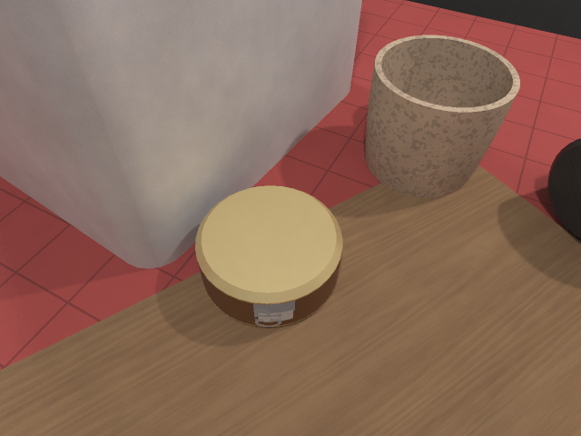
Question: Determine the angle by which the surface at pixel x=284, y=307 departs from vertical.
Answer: approx. 0°

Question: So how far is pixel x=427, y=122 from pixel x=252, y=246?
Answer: approx. 12.9 cm

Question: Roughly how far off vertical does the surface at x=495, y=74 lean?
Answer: approx. 1°

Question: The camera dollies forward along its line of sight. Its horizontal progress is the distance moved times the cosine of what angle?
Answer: approx. 50°

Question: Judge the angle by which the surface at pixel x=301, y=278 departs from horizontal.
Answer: approx. 0°

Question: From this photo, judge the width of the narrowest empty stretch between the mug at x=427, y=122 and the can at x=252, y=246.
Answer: approx. 6.5 cm

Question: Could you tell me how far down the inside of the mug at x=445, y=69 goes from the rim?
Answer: approx. 7.6 cm

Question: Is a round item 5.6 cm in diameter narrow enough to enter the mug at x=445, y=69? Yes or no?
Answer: yes

